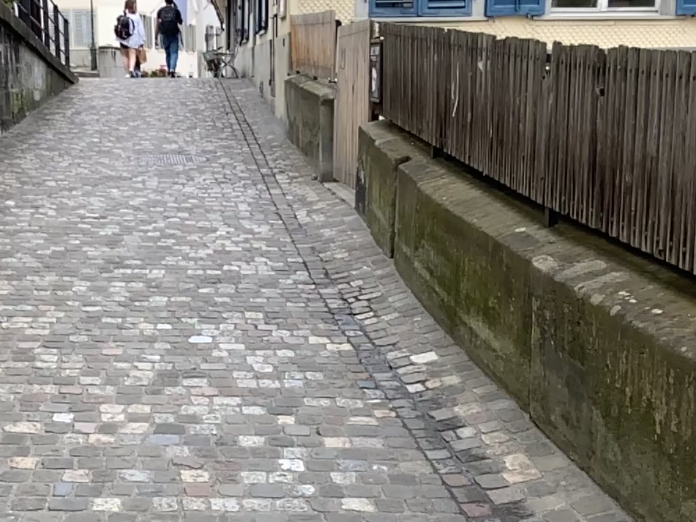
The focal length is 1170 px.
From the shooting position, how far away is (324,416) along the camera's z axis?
13.5ft

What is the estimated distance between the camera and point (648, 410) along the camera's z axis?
3214mm

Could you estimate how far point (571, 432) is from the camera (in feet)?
12.3

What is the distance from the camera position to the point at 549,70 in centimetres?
425

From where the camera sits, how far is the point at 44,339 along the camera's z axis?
4874 mm

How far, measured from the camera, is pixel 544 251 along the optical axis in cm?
404

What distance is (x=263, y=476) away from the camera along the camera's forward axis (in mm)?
3545

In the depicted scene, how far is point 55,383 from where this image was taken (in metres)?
4.31

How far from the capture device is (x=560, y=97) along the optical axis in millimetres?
4177
